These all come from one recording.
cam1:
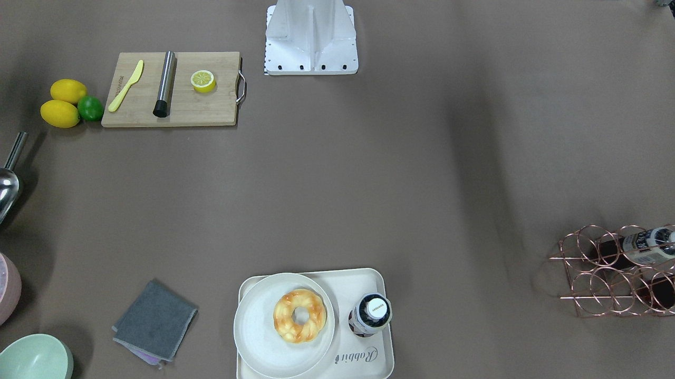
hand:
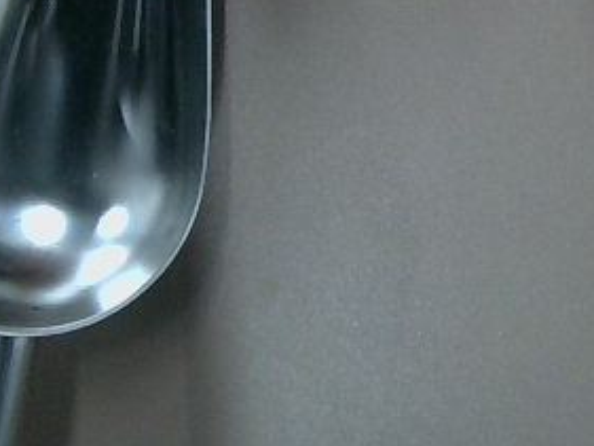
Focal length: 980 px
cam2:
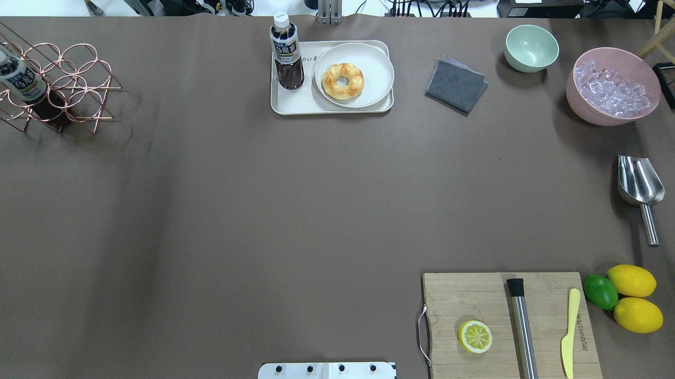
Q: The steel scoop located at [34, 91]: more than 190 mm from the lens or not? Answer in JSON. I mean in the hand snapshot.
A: {"estimate": true}
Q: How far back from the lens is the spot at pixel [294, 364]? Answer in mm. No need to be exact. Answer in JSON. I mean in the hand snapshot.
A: {"estimate_mm": 339}
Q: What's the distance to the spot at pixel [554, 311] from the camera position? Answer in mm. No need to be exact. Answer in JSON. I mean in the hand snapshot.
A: {"estimate_mm": 327}
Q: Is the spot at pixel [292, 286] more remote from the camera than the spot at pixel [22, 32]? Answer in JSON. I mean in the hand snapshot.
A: {"estimate": true}
